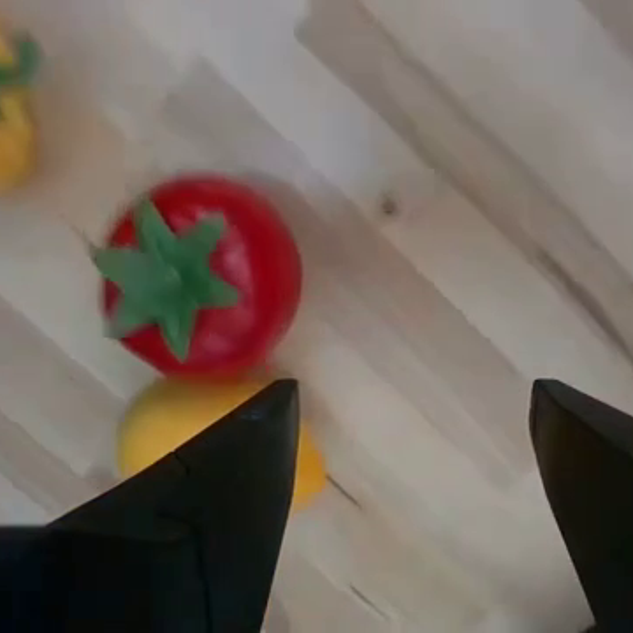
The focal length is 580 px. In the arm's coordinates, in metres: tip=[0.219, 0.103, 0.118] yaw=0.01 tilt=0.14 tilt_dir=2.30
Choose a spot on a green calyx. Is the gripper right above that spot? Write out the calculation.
Green calyx: pixel (160, 273)
Spot straight below the gripper: (432, 278)
Gap right in the picture ≈ -0.084 m
Gap up in the picture ≈ 0.013 m
Picture right, in the arm's axes = (cos(yaw), sin(yaw)) = (cos(0.01), sin(0.01)) = (1.000, 0.010)
Picture up, in the arm's axes = (-sin(yaw), cos(yaw)) = (-0.010, 1.000)
Move = gap right × picture right + gap up × picture up = -0.084 × (1.000, 0.010) + 0.013 × (-0.010, 1.000) = (-0.084, 0.012) m
New position = tip + move = (0.219, 0.103) + (-0.084, 0.012) = (0.135, 0.115) m
Distance to move = √((-0.084)² + 0.012²) = 0.085 m
Lined up (within 0.02 m)? 0.085 ≥ 0.02, so no
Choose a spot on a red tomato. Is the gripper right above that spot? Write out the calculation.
Red tomato: pixel (240, 331)
Spot straight below the gripper: (432, 278)
Gap right in the picture ≈ -0.060 m
Gap up in the picture ≈ -0.006 m
Picture right, in the arm's axes = (cos(yaw), sin(yaw)) = (cos(0.01), sin(0.01)) = (1.000, 0.010)
Picture up, in the arm's axes = (-sin(yaw), cos(yaw)) = (-0.010, 1.000)
Move = gap right × picture right + gap up × picture up = -0.060 × (1.000, 0.010) + (-0.006) × (-0.010, 1.000) = (-0.060, -0.007) m
New position = tip + move = (0.219, 0.103) + (-0.060, -0.007) = (0.159, 0.096) m
Distance to move = √((-0.060)² + (-0.007)²) = 0.060 m
Lined up (within 0.02 m)? 0.060 ≥ 0.02, so no
